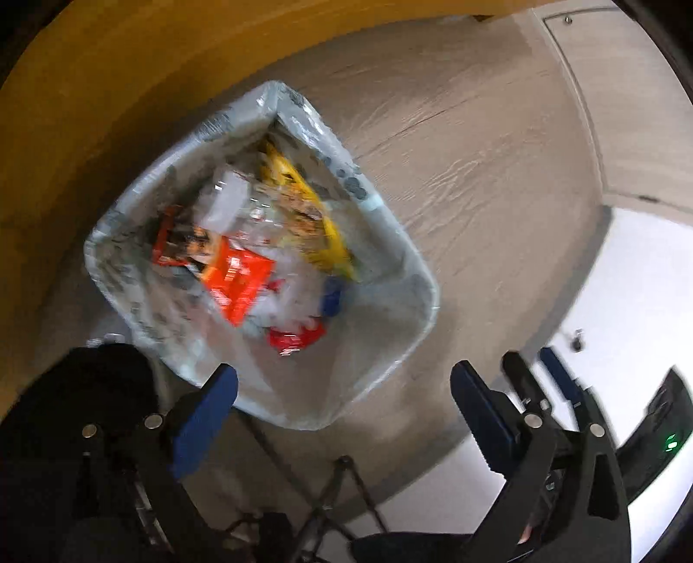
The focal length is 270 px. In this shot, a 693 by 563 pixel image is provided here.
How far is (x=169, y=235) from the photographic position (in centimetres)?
22.9

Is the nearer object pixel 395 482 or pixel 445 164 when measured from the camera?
pixel 445 164

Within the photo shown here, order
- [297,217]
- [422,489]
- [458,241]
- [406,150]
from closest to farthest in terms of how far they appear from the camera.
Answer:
[297,217] → [406,150] → [458,241] → [422,489]

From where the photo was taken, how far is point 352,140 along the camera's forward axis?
1.143 ft

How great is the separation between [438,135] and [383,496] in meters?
0.92

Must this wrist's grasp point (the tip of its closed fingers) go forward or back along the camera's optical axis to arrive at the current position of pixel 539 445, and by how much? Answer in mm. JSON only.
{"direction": "back", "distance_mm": 80}

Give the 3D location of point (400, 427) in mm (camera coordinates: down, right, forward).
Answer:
(325, 131, 571)

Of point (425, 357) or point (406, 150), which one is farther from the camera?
point (425, 357)

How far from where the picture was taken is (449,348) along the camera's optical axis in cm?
53.7

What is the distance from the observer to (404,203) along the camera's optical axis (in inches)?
16.07

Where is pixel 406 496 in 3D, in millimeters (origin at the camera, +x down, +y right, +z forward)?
(584, 173, 582)

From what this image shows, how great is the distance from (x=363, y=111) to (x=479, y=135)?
25.5 centimetres

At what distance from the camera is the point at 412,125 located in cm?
36.9

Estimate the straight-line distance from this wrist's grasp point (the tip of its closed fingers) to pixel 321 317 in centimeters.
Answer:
21.7

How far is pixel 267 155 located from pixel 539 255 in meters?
0.70

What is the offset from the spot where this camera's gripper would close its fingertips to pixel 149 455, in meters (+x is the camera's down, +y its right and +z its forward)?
(0.010, -0.053, -0.084)

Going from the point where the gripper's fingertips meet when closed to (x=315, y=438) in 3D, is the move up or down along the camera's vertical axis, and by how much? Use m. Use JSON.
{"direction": "down", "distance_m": 0.280}

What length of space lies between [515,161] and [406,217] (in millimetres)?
344

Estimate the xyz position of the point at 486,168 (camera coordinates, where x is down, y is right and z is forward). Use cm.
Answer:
(-24.7, 28.4, 44.4)

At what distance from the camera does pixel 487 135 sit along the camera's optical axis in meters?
0.42

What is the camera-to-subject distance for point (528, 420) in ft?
0.20

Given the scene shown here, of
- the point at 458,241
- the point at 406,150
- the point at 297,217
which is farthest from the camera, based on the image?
the point at 458,241

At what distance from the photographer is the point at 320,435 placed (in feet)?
1.66

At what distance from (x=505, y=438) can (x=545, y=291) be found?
2.615 feet

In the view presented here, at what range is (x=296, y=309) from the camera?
331 mm

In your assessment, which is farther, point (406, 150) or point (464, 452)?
point (464, 452)

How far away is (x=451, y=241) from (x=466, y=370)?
412 millimetres
